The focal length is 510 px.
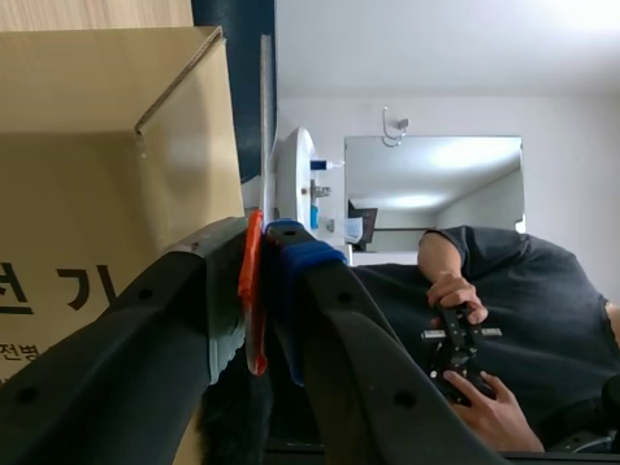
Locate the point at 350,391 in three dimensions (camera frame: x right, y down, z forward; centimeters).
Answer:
(0.6, 2.3, 7.2)

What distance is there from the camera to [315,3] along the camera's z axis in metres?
1.93

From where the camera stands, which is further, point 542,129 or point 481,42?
point 542,129

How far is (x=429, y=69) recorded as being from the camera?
8.057 feet

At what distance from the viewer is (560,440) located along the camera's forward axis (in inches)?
37.23

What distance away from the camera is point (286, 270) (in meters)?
0.10

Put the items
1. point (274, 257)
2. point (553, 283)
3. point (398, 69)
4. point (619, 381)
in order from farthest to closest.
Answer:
point (398, 69)
point (553, 283)
point (619, 381)
point (274, 257)

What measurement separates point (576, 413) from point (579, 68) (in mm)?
1997

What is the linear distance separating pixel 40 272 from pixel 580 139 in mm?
2999

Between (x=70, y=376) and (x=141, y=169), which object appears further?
(x=141, y=169)

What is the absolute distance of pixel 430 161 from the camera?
2.87 meters

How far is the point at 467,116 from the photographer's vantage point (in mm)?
2746

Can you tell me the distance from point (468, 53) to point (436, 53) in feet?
0.48

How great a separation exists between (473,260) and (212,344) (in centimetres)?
105.6

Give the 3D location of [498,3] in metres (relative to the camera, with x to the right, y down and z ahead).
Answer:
(0.707, -0.861, 1.886)

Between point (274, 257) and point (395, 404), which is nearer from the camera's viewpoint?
point (395, 404)

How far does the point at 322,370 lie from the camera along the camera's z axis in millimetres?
89

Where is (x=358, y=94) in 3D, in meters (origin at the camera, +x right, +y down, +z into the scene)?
(0.263, -0.758, 2.778)

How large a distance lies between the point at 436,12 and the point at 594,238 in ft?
4.89

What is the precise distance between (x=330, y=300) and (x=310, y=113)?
9.246ft

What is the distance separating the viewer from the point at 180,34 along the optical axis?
7.44 inches

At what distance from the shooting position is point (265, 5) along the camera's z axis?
0.59 meters

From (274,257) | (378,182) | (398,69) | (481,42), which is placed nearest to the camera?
(274,257)
